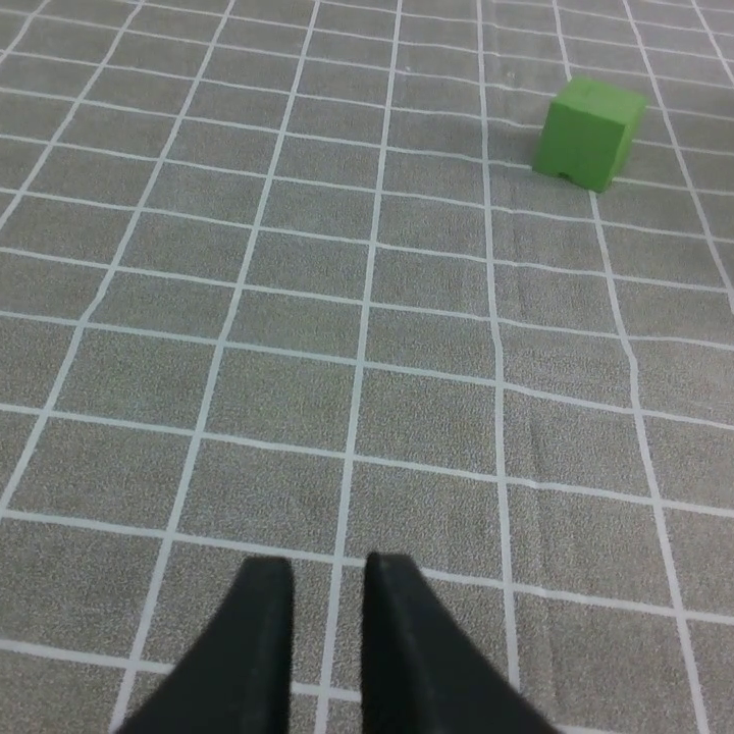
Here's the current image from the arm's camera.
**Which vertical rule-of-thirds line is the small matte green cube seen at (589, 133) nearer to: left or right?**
right

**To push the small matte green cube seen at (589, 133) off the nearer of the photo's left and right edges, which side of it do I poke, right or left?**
left

